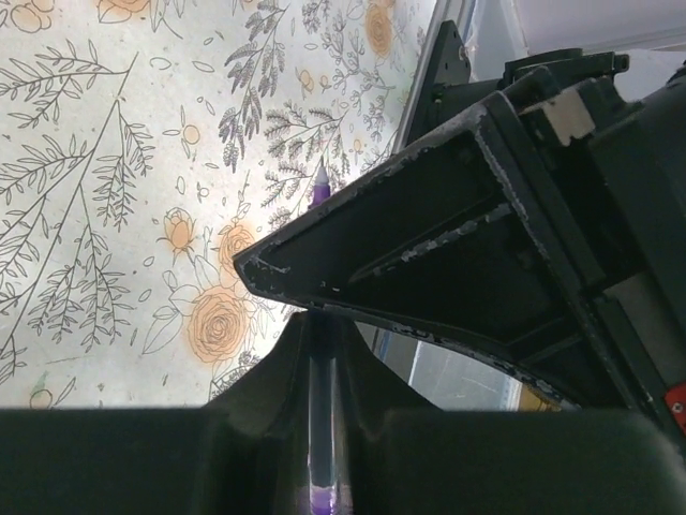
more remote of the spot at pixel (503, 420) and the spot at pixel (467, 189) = The spot at pixel (467, 189)
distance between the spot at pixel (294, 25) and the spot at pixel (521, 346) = 24 cm
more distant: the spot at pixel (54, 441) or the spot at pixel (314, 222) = The spot at pixel (314, 222)
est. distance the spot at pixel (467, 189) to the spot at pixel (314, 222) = 4 cm
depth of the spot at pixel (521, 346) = 12 cm
